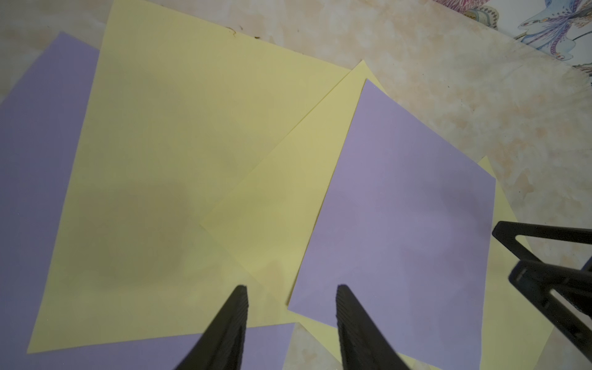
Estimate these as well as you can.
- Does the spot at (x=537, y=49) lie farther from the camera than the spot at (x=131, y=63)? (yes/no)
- yes
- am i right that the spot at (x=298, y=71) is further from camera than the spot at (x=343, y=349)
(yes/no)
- yes
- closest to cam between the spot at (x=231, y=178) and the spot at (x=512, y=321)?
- the spot at (x=231, y=178)
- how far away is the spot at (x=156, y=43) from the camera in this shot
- 5.5 in
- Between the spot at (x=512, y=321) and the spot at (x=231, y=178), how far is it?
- 12.5 in
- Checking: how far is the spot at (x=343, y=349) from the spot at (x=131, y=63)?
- 7.4 in
